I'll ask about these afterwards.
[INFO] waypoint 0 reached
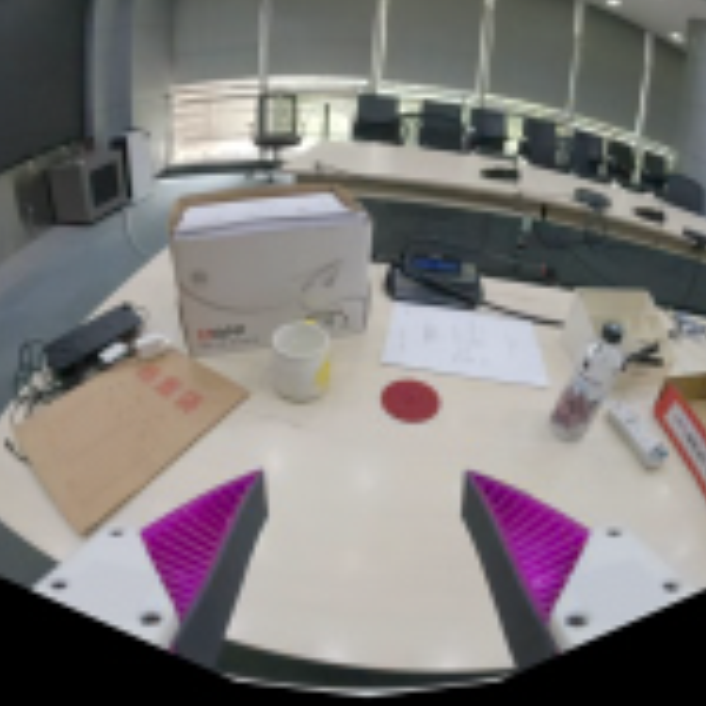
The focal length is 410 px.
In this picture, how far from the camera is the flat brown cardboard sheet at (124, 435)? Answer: About 51.4 cm from the camera.
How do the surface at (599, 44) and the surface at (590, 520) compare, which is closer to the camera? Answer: The surface at (590, 520) is closer.
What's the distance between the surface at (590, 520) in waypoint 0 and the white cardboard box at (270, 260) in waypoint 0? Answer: Approximately 58.3 cm.
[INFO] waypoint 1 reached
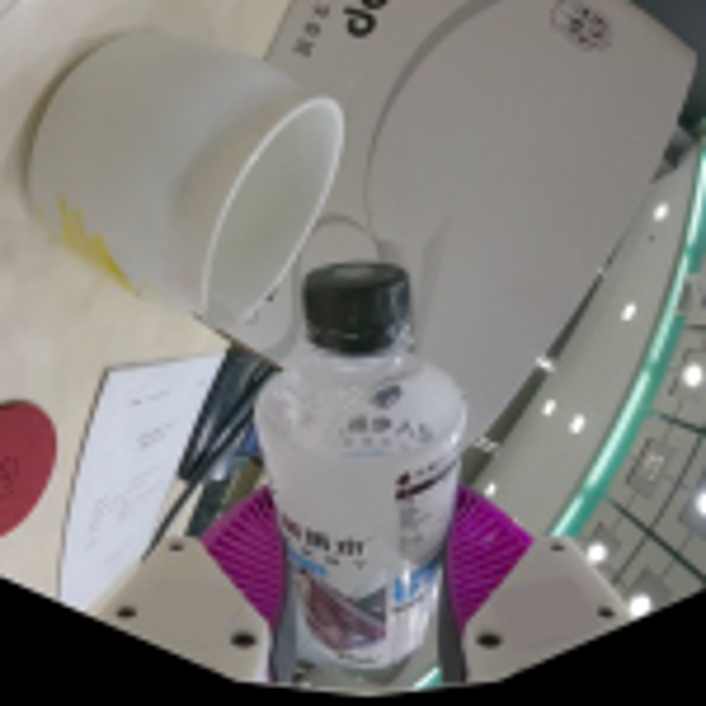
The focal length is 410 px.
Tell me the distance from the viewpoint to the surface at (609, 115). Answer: I'd estimate 14.4 cm.
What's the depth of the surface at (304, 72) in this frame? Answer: Depth: 18.2 cm.
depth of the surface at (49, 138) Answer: Maybe 8.2 cm.
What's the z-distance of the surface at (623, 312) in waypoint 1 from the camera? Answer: I'd estimate 348.1 cm.
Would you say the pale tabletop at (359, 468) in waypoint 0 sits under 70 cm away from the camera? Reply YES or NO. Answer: YES
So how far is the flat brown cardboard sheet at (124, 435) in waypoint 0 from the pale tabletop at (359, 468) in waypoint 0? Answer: Straight line: 33.5 cm.
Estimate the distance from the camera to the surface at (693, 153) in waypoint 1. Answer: I'd say 273.8 cm.
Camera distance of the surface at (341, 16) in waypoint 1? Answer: Depth: 16.1 cm.
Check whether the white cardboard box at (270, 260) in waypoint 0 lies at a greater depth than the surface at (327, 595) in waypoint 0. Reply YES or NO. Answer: YES
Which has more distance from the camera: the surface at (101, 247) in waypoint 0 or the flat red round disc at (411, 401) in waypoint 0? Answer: The surface at (101, 247) in waypoint 0 is the more distant one.
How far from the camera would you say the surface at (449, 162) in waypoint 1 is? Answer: Its depth is about 18.3 cm.
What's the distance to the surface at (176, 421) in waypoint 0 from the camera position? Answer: That's 54.8 cm.
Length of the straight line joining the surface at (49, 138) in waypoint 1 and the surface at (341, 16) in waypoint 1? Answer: Best guess: 16.2 cm.
